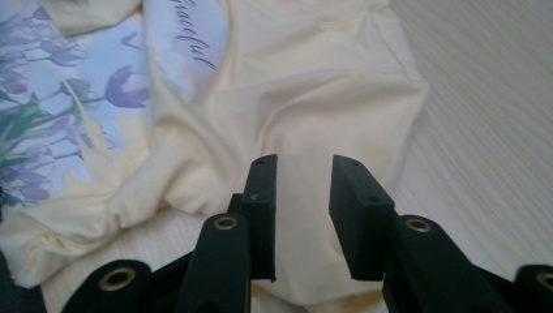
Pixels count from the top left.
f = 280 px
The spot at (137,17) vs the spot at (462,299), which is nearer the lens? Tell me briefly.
The spot at (462,299) is nearer the lens.
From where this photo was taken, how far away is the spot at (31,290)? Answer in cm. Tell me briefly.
Around 15.9 centimetres.
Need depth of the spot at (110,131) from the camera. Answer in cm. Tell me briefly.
The camera is 19.0 centimetres from the spot at (110,131).
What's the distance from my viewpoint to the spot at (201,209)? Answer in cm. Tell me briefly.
I'd estimate 17.8 centimetres.
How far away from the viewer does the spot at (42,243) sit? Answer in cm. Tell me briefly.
16.5 centimetres or so.
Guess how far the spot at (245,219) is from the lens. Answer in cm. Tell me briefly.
It's 7.3 centimetres away.
